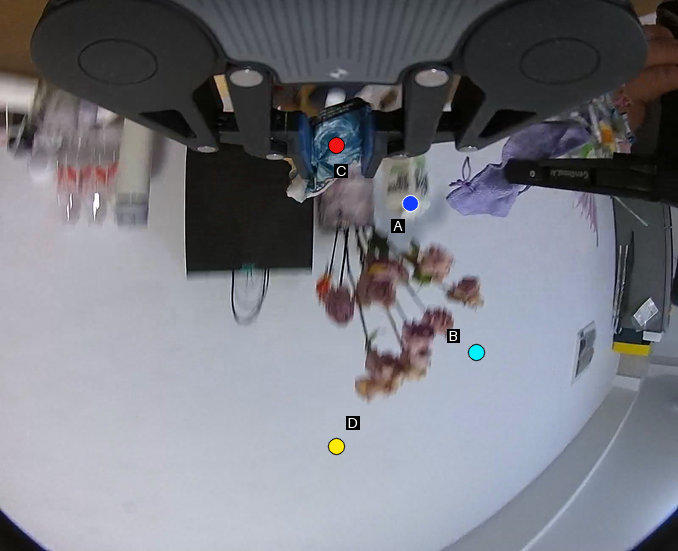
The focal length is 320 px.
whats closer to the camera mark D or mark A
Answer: mark A
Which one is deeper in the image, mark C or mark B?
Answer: mark B
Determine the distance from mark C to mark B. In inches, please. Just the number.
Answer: 41.9
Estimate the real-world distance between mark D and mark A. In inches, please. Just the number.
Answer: 26.4
